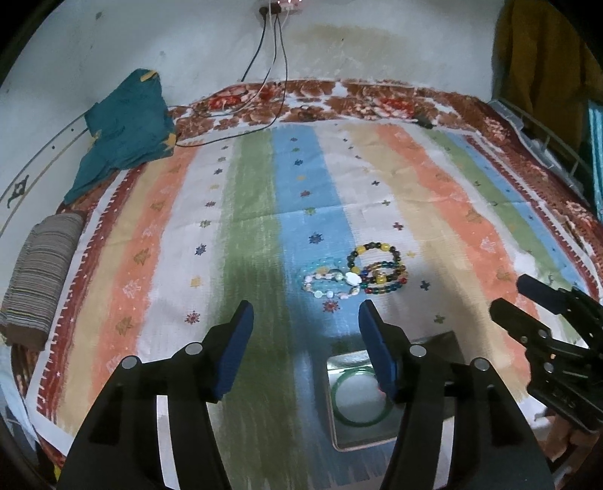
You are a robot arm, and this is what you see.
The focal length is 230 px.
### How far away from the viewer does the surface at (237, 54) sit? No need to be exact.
Maybe 666 mm.

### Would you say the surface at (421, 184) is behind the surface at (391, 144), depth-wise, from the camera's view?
no

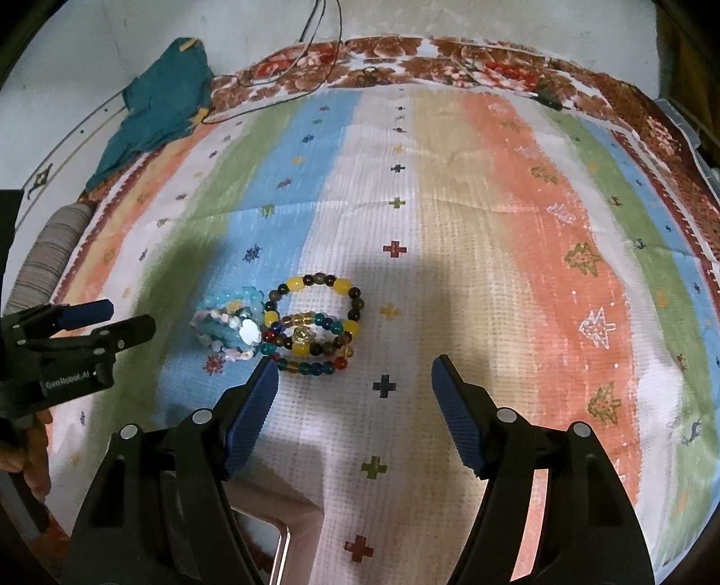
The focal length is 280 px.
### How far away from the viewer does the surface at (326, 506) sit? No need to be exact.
Maybe 140 mm.

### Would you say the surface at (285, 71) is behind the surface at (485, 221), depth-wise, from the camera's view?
yes

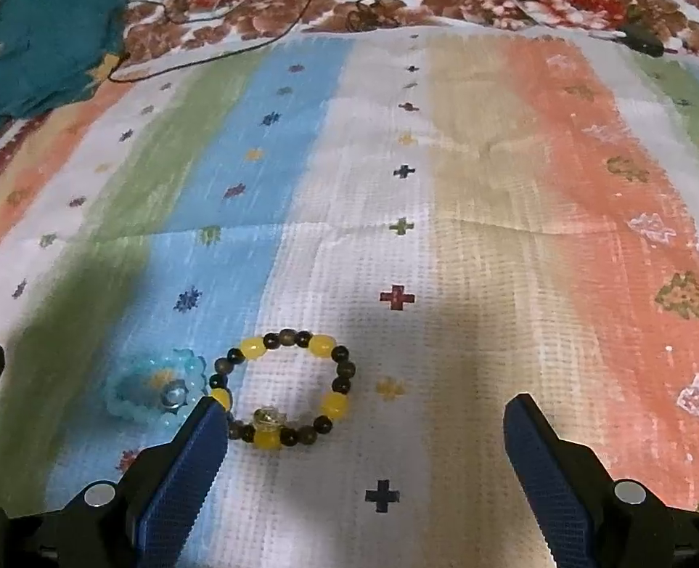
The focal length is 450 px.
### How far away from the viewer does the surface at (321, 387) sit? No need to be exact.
Maybe 235 mm.

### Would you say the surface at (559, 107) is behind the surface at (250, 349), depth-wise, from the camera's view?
yes

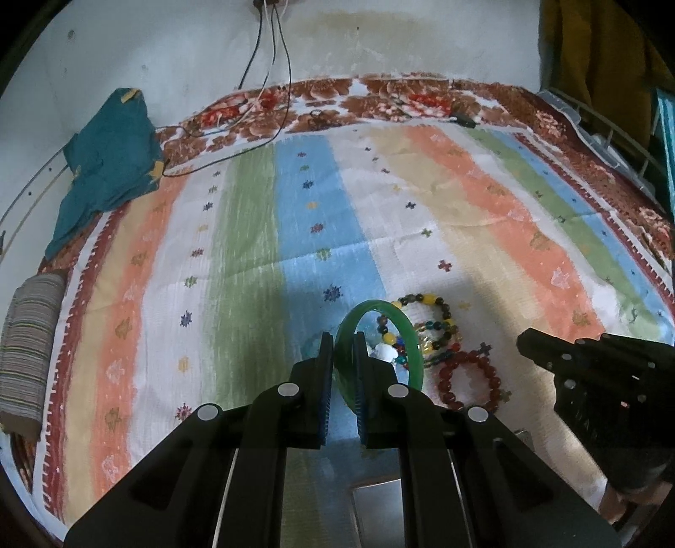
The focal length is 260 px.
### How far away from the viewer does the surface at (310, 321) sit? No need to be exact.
Maybe 281 mm.

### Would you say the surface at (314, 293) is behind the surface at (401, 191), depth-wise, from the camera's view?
no

